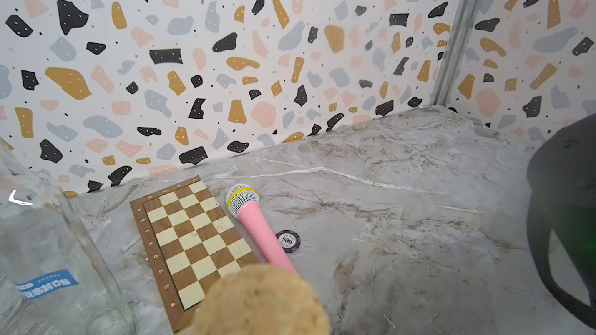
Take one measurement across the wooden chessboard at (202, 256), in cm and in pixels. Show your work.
Physical span: about 12.0 cm
Endpoints: (153, 274), (245, 241)
Span in the image = sqrt((245 - 153)^2 + (274 - 241)^2) = 98 px
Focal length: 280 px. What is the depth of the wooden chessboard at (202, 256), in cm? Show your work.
Distance from the camera = focal length * physical span / span in the image = 280 * 12.0 / 98 = 34.3 cm
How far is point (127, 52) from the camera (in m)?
0.463
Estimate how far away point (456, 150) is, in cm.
57.1
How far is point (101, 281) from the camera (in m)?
0.263
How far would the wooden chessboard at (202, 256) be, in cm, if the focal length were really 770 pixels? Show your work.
Distance from the camera = focal length * physical span / span in the image = 770 * 12.0 / 98 = 94.3 cm
